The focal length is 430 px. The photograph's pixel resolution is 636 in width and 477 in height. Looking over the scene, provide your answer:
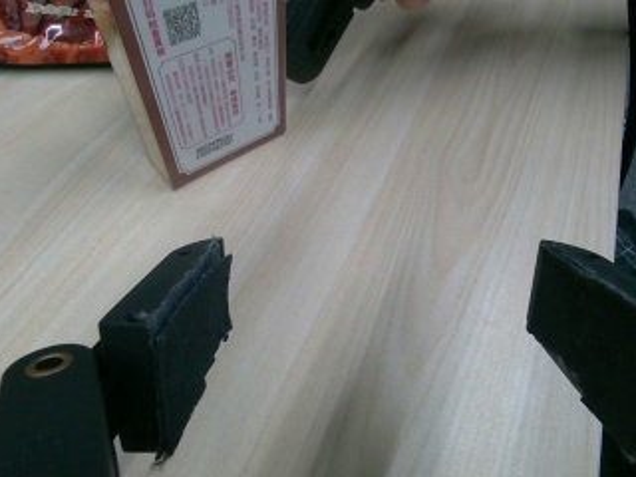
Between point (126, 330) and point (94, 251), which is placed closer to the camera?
point (126, 330)

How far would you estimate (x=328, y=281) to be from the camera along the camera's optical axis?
16.7 centimetres

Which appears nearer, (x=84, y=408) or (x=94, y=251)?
(x=84, y=408)

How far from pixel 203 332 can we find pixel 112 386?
1.9cm

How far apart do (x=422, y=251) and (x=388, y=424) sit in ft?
0.225

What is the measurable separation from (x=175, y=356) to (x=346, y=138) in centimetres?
15.4

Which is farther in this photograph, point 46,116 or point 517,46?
point 517,46

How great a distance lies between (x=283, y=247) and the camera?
6.81 inches

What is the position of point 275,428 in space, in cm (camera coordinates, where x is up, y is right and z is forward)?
(-6.1, -1.4, 13.9)

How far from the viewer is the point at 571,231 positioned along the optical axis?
18.5 cm

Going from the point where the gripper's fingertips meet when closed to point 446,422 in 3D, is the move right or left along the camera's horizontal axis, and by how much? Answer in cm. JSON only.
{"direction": "right", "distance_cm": 2.7}

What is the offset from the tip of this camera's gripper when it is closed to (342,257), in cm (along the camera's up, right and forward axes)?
(0.0, -0.6, 5.9)

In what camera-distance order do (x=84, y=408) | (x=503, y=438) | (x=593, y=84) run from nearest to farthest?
1. (x=84, y=408)
2. (x=503, y=438)
3. (x=593, y=84)

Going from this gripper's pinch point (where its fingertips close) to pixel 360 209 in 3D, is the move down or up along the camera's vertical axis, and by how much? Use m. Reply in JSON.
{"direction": "up", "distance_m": 0.020}

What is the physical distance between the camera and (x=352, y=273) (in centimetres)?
16.9

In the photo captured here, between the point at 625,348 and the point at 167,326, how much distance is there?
7.4 cm

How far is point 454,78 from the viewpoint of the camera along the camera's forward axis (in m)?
0.234

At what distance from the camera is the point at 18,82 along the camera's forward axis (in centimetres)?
21.1

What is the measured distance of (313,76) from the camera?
7.92 inches

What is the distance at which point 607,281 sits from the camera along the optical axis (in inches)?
2.86

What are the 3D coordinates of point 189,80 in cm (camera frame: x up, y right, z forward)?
(5.6, -4.5, 15.4)

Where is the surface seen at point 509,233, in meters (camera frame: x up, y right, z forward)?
(0.002, 0.083, 0.183)

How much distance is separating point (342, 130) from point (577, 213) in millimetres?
116

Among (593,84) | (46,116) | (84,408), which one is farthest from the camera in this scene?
(593,84)

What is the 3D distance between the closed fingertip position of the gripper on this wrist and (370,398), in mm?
57

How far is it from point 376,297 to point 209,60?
105mm

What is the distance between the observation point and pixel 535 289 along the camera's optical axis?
92mm
